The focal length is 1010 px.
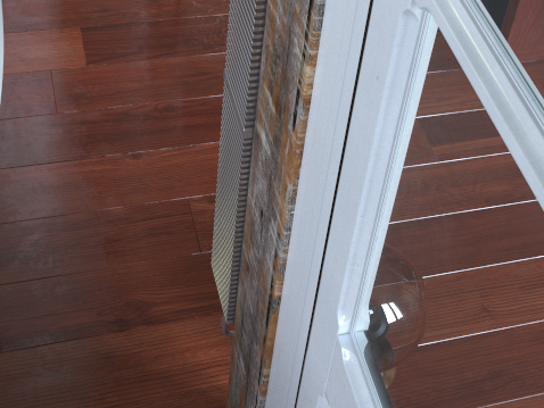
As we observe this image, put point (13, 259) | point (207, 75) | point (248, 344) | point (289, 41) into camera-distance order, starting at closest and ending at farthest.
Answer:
point (289, 41), point (248, 344), point (13, 259), point (207, 75)

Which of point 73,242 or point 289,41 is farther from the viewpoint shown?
point 73,242

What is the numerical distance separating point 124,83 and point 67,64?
0.14m

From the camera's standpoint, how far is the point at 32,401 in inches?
69.4

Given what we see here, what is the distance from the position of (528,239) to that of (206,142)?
1.61 meters

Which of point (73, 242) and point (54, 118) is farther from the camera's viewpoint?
point (54, 118)

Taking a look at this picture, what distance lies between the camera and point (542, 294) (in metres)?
0.61

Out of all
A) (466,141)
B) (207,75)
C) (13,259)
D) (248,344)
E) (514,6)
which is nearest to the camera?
(514,6)

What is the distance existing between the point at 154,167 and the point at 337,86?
4.14 feet

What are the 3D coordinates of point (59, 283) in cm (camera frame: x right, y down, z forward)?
(-39, 14, 192)

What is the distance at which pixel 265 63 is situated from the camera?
112cm

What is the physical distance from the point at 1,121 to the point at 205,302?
2.07ft

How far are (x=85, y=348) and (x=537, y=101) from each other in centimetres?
138

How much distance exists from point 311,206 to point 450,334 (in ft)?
1.03

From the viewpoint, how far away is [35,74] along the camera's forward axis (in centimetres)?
228

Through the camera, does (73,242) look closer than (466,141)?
No

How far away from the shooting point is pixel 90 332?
186 centimetres

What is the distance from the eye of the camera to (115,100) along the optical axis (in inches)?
88.5

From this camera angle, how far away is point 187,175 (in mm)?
2119

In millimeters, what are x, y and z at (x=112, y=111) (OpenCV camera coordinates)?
(-348, -202, 2224)

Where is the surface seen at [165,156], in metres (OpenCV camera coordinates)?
(-0.22, -0.10, 2.15)

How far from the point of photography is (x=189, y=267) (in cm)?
197

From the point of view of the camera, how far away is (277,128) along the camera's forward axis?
1113 mm
